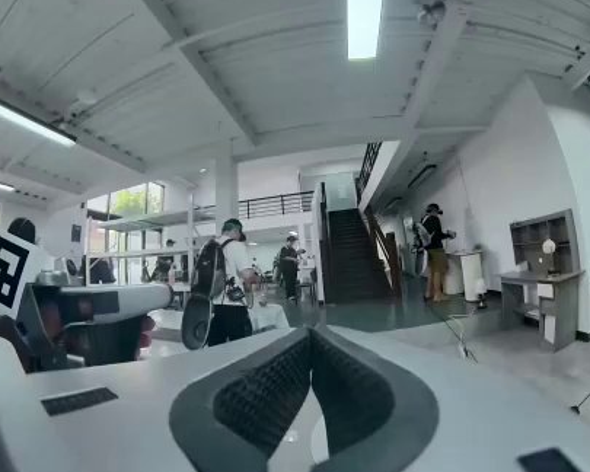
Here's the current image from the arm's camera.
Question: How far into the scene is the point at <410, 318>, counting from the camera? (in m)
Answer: 2.87 m.

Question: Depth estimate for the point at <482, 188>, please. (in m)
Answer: 2.88 m.

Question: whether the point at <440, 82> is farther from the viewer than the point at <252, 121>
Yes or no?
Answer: No.

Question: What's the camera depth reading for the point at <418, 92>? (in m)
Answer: 2.00 m.

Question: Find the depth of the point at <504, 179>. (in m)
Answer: 2.33 m.

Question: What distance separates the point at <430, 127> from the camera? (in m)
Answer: 2.57 m.

